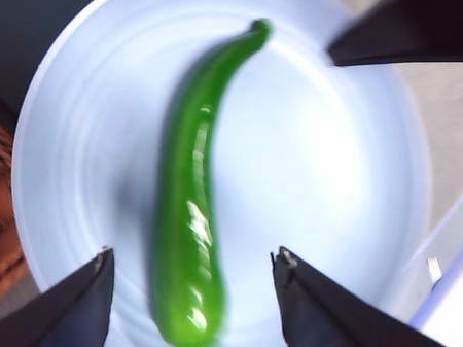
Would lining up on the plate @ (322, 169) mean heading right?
yep
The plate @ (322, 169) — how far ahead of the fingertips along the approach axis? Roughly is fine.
12 cm
